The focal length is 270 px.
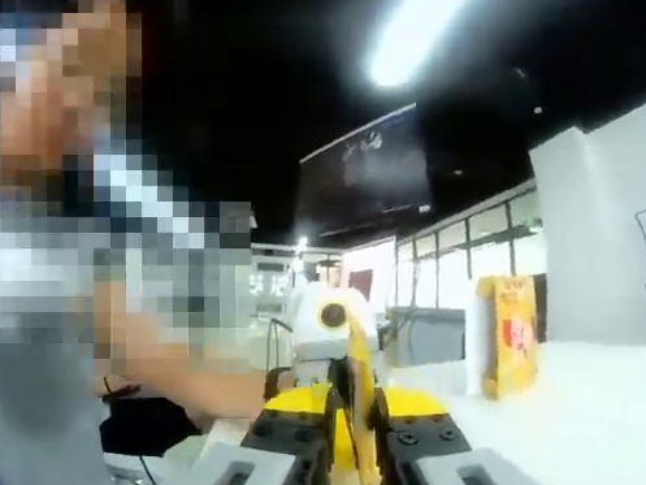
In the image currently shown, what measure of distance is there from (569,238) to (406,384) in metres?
2.392

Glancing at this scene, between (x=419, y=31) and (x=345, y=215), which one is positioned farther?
(x=419, y=31)

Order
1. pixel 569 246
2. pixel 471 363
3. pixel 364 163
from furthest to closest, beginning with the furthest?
pixel 569 246
pixel 364 163
pixel 471 363

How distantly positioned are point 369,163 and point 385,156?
0.061 meters

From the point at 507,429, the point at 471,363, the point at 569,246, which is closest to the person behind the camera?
the point at 507,429

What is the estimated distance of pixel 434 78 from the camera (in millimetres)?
1858

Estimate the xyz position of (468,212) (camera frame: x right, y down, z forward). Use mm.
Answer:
(2295, -500, 3898)

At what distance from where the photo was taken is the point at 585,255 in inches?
61.10

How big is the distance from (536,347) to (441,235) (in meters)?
4.450

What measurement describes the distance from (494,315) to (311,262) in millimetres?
4677

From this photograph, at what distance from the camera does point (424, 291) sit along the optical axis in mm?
4756

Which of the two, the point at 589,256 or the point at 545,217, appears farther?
the point at 545,217

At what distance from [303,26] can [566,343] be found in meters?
2.354

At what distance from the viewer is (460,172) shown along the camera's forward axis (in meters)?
3.028

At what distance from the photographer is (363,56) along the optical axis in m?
1.743

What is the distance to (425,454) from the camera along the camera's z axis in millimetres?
55

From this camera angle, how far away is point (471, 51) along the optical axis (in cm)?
151.8

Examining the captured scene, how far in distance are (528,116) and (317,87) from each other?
6.845ft

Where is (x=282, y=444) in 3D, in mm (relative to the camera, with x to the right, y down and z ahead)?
(-14, 59, 65)

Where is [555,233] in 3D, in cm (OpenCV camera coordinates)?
(215.7, -11.6, 187.9)

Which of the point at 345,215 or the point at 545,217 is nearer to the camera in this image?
the point at 345,215

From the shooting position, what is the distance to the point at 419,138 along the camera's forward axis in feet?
2.280

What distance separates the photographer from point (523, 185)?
111.78 inches
